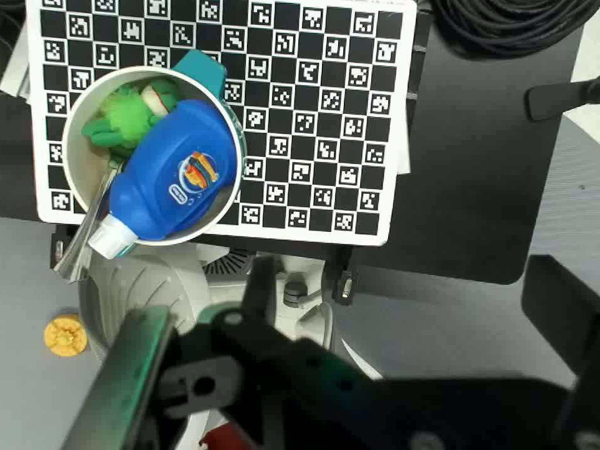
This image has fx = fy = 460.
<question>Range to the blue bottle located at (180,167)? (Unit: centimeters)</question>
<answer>33.7 centimeters or so.</answer>
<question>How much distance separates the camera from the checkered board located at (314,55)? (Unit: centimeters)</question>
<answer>Roughly 39.7 centimeters from the viewpoint.</answer>
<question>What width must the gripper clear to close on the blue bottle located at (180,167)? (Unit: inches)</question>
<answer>I'd put it at 2.8 inches.</answer>
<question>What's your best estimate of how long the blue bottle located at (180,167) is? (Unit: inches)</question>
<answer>Looks like 5.2 inches.</answer>
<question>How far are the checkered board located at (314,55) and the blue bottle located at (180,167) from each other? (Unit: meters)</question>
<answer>It's about 0.155 meters.</answer>
